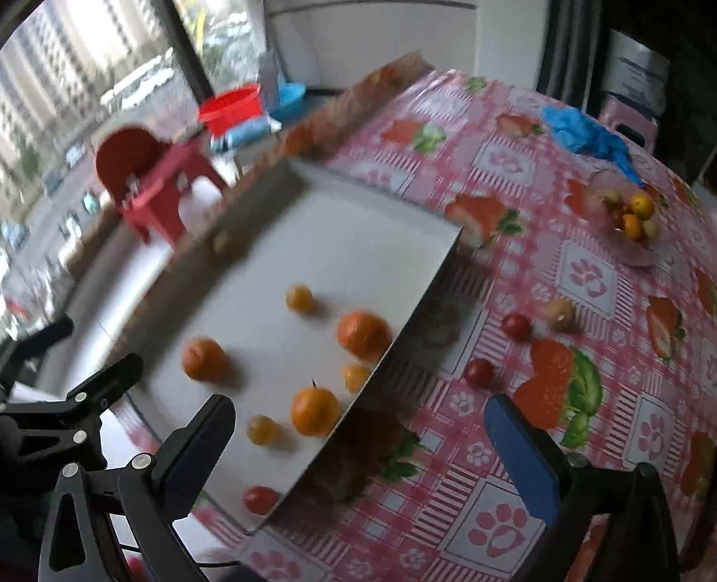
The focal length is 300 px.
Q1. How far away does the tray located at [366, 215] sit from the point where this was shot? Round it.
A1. 30 cm

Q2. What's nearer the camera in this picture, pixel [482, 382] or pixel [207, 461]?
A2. pixel [207, 461]

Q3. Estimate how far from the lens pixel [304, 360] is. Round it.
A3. 23 cm

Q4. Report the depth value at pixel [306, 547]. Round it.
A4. 16 cm

